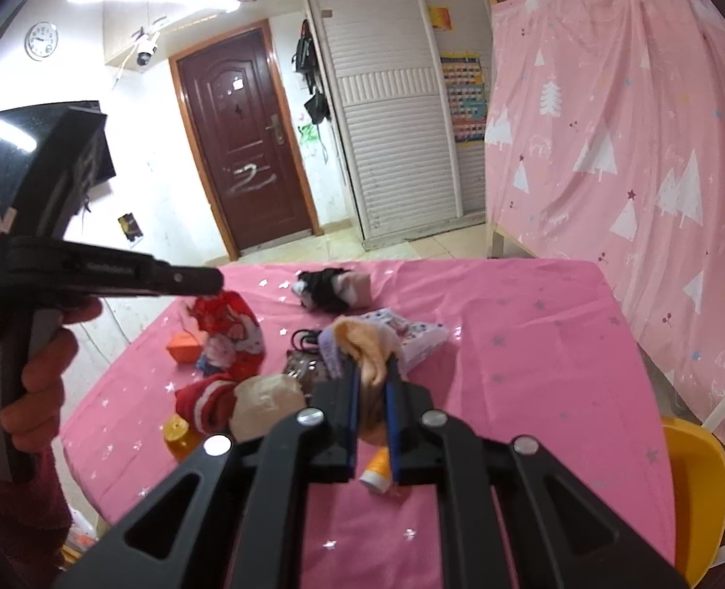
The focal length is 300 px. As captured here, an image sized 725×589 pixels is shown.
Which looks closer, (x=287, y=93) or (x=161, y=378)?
(x=161, y=378)

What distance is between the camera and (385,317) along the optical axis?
232 mm

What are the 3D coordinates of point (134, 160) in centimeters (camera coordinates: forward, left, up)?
(152.5, 166.9, 96.5)

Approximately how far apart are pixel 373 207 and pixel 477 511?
203.8cm

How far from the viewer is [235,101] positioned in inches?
76.03

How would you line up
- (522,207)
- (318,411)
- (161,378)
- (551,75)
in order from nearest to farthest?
(318,411) → (161,378) → (551,75) → (522,207)

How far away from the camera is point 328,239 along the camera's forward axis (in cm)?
249.8

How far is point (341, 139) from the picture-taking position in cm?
170.8

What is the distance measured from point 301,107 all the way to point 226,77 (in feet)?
2.46

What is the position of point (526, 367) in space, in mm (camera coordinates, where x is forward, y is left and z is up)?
(191, -120, -55)

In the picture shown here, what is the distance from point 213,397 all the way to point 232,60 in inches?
106.91

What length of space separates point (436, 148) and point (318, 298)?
6.266 ft

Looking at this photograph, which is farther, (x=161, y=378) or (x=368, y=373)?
(x=161, y=378)

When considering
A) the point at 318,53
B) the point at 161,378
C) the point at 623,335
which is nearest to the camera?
the point at 623,335

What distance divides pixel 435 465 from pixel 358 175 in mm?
1963

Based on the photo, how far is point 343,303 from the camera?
285 mm

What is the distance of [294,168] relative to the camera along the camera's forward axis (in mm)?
2336

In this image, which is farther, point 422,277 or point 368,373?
point 422,277

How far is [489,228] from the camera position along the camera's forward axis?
5.211 ft

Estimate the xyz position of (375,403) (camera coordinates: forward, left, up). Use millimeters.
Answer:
(104, -5, -40)

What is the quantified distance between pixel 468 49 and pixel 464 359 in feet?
7.54

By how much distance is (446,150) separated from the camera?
6.025ft

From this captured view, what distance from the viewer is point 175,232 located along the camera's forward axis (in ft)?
6.91
